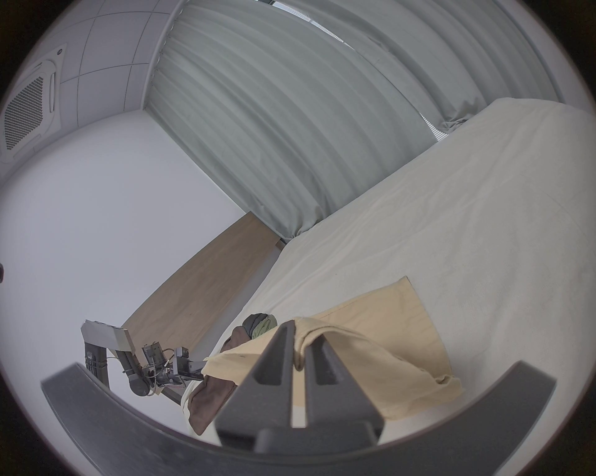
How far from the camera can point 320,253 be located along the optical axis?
774 mm

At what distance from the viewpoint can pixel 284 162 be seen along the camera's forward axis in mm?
1098

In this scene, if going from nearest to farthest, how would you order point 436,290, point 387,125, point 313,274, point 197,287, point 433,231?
1. point 436,290
2. point 433,231
3. point 313,274
4. point 387,125
5. point 197,287

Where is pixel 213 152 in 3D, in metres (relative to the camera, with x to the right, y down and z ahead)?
(-0.751, -0.780, 1.241)

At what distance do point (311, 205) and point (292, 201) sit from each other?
0.165m

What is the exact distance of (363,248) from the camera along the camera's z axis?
1.702 feet

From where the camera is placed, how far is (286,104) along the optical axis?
0.856 metres

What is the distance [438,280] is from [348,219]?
0.641 meters

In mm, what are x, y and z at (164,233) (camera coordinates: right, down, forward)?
(-950, -41, 960)

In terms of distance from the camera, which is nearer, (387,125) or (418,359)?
(418,359)

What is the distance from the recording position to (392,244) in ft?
1.363

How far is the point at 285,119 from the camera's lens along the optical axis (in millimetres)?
919

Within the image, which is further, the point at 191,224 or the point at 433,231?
the point at 191,224

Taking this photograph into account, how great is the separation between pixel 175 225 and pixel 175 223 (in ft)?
0.058

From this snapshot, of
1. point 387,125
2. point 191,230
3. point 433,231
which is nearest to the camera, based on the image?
point 433,231

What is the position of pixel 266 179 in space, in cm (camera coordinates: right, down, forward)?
(-24.7, -48.1, 126.0)

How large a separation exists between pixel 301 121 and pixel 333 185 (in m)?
0.483

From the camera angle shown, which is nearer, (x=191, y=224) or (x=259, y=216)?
(x=191, y=224)

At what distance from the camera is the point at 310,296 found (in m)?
0.533

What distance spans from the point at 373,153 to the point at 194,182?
4.898 feet

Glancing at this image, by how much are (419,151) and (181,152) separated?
203.4 centimetres

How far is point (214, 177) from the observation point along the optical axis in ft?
4.532

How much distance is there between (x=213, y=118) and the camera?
3.500ft
